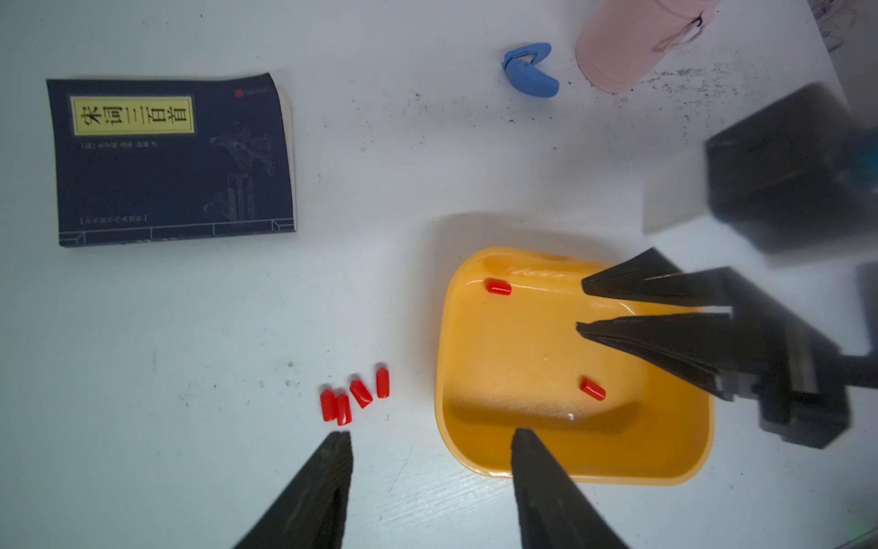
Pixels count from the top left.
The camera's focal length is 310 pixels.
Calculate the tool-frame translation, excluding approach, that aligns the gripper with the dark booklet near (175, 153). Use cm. 22.8 left, 5.2 up
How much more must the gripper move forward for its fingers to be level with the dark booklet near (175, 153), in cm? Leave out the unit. 22.2
